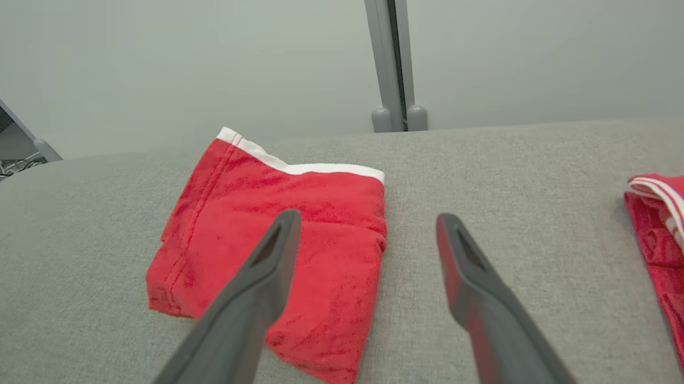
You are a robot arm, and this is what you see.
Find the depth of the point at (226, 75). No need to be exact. Roughly 0.71 m.
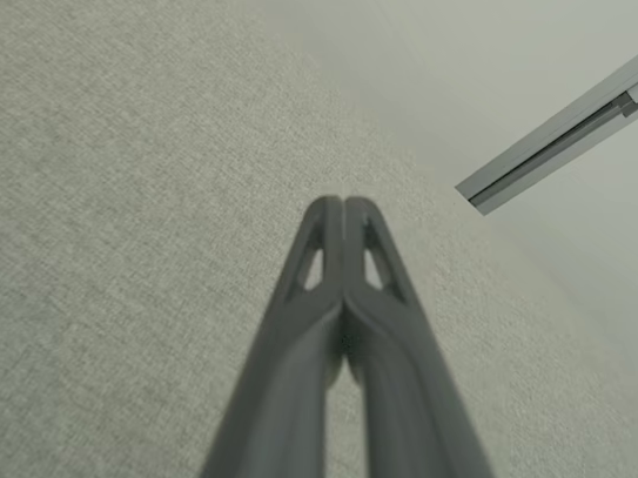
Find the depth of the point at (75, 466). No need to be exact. Roughly 0.16 m.
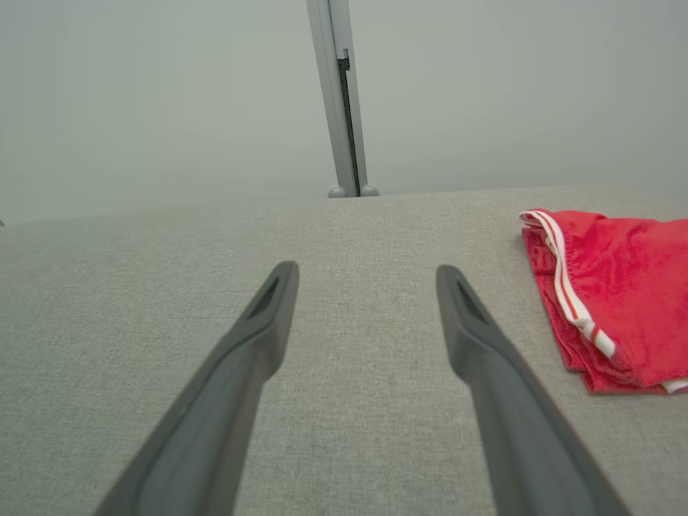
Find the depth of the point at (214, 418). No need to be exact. Roughly 0.06 m.
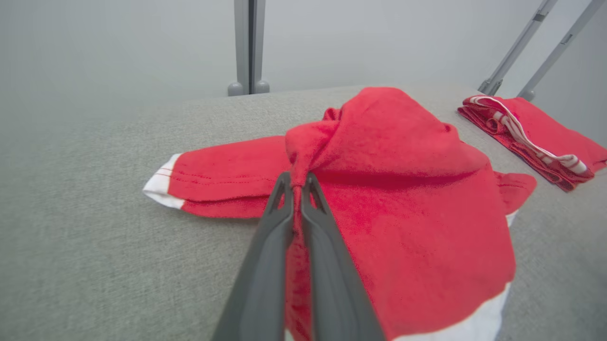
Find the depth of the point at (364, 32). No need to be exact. Roughly 0.62 m.
